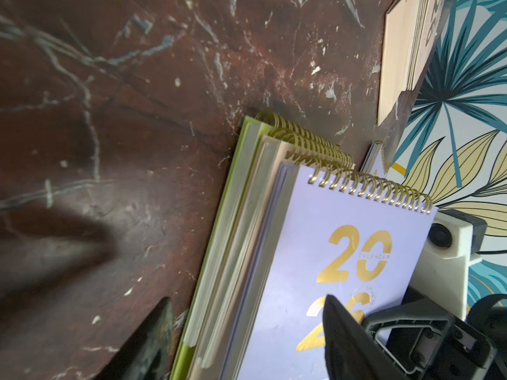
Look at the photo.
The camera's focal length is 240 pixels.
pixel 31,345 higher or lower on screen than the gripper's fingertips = lower
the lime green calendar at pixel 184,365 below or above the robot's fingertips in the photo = below
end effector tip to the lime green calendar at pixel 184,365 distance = 0.102 metres
